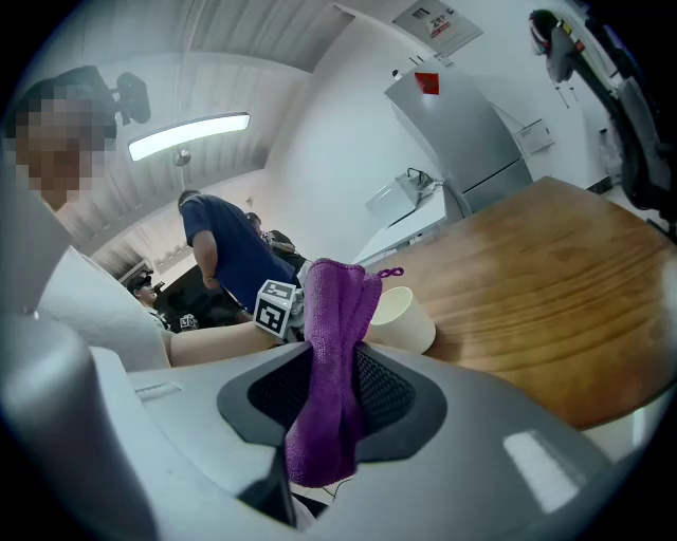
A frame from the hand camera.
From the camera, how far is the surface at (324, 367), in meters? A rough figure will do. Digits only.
0.1
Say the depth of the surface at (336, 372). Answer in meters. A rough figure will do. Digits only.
0.1
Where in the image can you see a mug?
(402, 318)
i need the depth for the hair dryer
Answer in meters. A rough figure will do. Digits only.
Not in view
